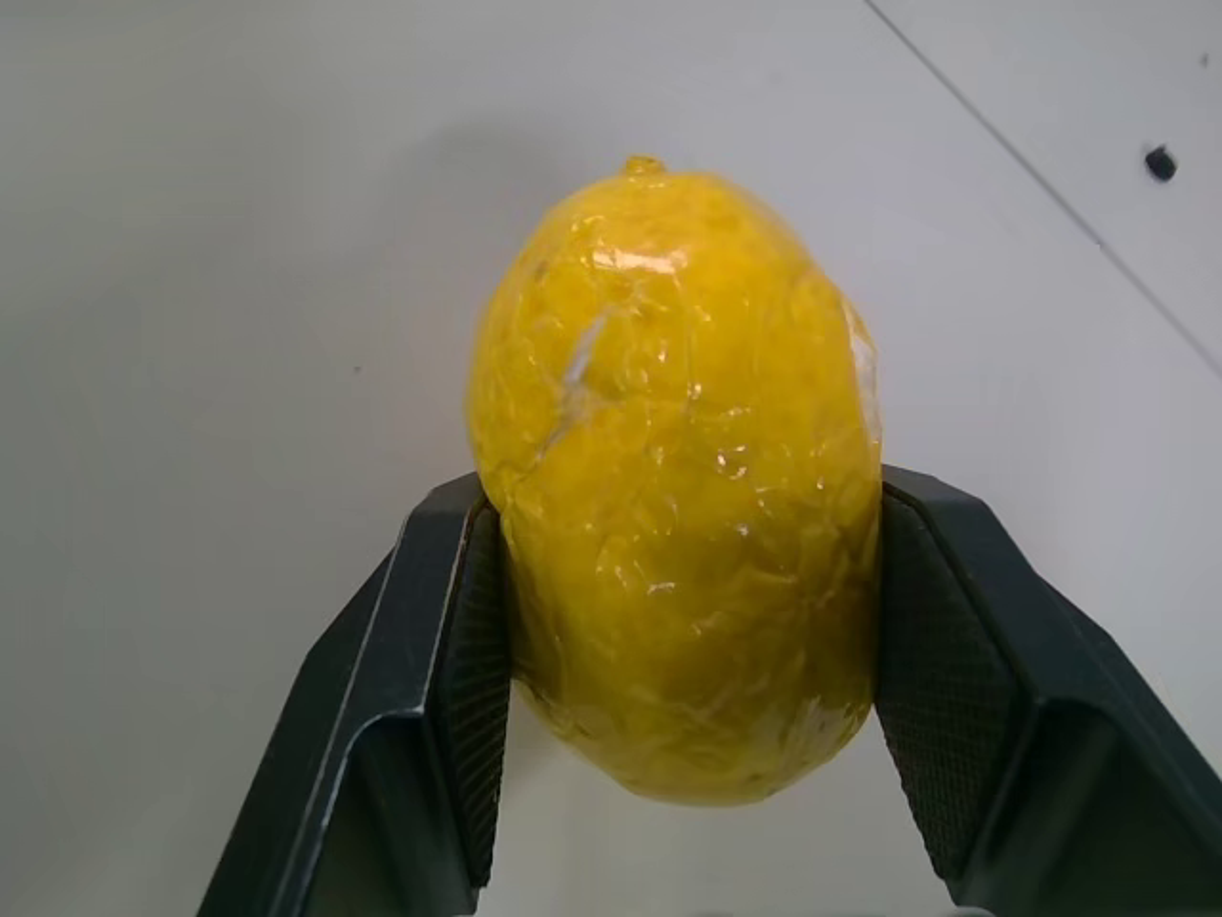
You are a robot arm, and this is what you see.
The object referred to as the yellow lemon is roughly 2.6in long.
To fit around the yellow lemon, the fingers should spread 1.6in.
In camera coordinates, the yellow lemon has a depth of 2.7in.
